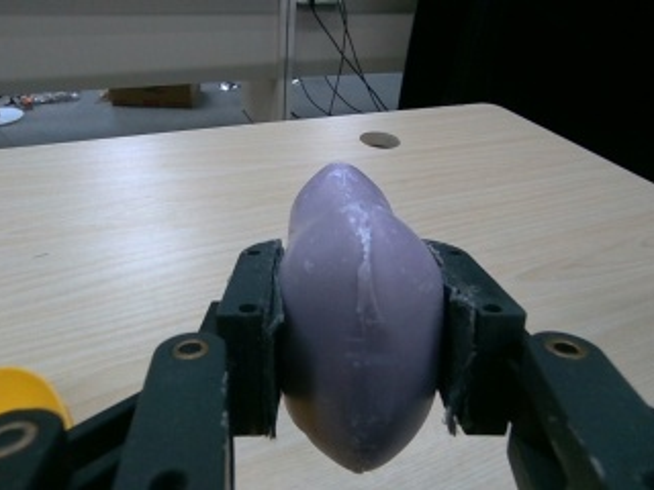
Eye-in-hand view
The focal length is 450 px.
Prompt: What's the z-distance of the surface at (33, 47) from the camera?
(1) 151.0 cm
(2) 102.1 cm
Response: (1)

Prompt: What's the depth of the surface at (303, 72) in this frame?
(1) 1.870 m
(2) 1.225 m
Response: (1)

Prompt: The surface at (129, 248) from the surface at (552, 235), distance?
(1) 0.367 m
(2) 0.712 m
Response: (1)

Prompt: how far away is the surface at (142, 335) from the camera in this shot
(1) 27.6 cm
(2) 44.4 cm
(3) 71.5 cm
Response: (1)

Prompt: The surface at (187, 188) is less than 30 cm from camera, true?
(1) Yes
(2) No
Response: (2)

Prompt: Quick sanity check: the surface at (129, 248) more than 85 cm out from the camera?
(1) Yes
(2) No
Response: (2)

